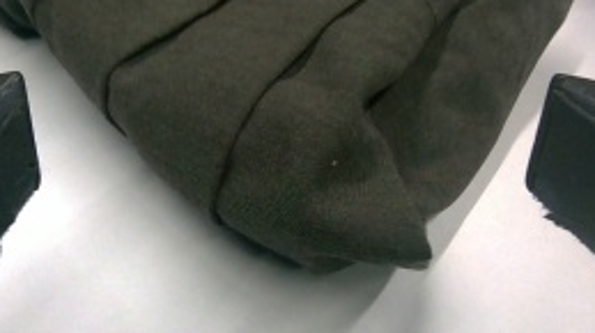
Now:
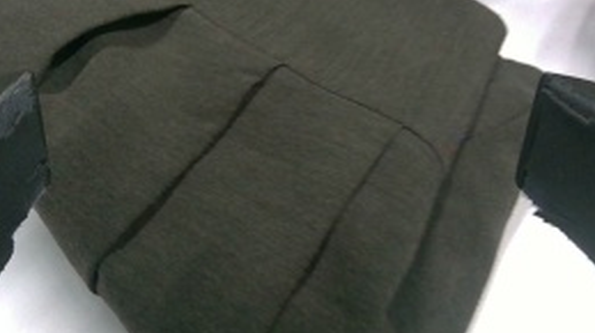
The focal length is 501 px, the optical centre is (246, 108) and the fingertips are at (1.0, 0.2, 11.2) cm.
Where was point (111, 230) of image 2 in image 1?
[121, 50]
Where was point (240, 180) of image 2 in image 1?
[237, 20]
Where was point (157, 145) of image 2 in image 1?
[166, 3]
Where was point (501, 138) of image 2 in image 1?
[498, 7]
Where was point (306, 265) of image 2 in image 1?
[292, 58]
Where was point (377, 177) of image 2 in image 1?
[364, 8]
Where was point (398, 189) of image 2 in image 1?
[384, 16]
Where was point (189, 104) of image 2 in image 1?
out of view
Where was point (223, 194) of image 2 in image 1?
[222, 28]
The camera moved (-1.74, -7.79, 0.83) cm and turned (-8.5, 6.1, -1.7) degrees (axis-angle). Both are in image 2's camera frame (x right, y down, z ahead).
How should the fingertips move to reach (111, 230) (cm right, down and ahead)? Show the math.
In image 1: (121, 50)
Lens distortion: small
Without the rotation = (121, 50) rotated by (8.5, -6.1, 1.7) degrees = (61, -35)
Parallax in y = -35 - 230 = -265 px
Pixels from centre = -35 - 108 = -143 px
Depth = (focal length * move down - pixels from centre * move ahead) / parallax = (501 * (-7.79) - (-143) * 0.83) / (-265) = (-3902.79 - (-118.69)) / (-265) = -3784.1 / (-265) = 14.3 cm
Right of the camera = (x - centre x) * depth / focal length = (111 - 246) * 14.3 / 501 = -3.9 cm
Down from the camera = (y - centre y) * depth / focal length = (230 - 108) * 14.3 / 501 = 3.5 cm
From the fingertips = (right, down, depth) - fingertips = (-3.9, 3.5, 14.3) - (1.0, 0.2, 11.2) = (-4.9, 3.3, 3.1) cm
If I closed now, would that point be between the fingertips? no
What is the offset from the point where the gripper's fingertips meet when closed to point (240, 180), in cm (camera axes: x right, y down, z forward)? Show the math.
In image 1: (237, 20)
Lens distortion: small
Without the rotation = (237, 20) rotated by (8.5, -6.1, 1.7) degrees = (186, -61)
Parallax in y = -61 - 180 = -241 px
Pixels from centre = -61 - 108 = -169 px
Depth = (focal length * move down - pixels from centre * move ahead) / parallax = (501 * (-7.79) - (-169) * 0.83) / (-241) = (-3902.79 - (-140.27)) / (-241) = -3762.52 / (-241) = 15.6 cm
Right of the camera = (x - centre x) * depth / focal length = (240 - 246) * 15.6 / 501 = -0.2 cm
Down from the camera = (y - centre y) * depth / focal length = (180 - 108) * 15.6 / 501 = 2.2 cm
From the fingertips = (right, down, depth) - fingertips = (-0.2, 2.2, 15.6) - (1.0, 0.2, 11.2) = (-1.2, 2.0, 4.4) cm
If I closed now, would that point be between the fingertips? no
